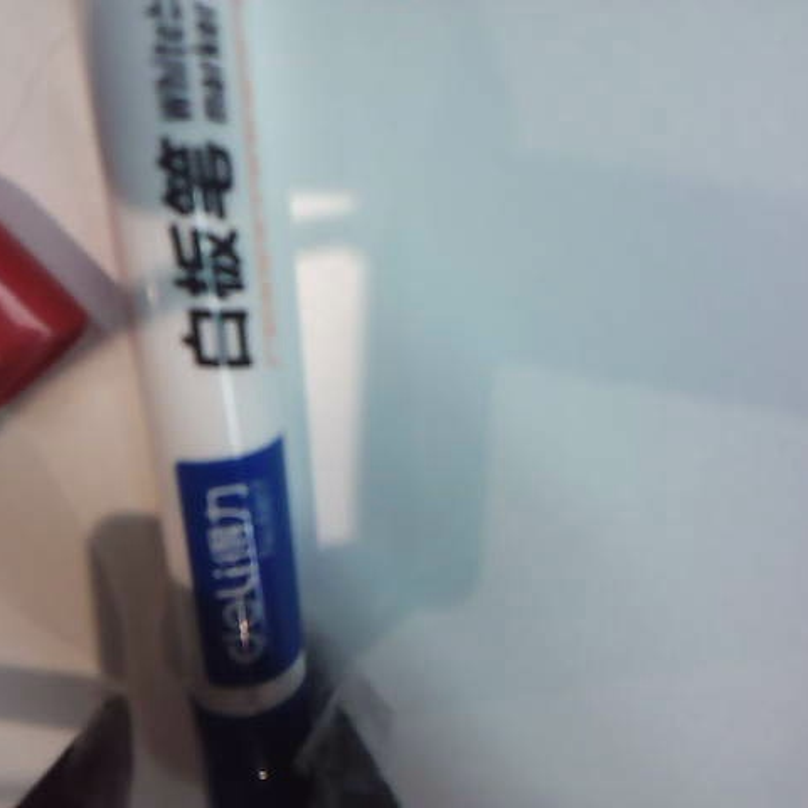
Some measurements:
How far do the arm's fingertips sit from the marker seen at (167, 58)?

That's about 7.3 cm.

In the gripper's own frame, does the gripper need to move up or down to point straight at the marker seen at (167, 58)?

The gripper should go up.

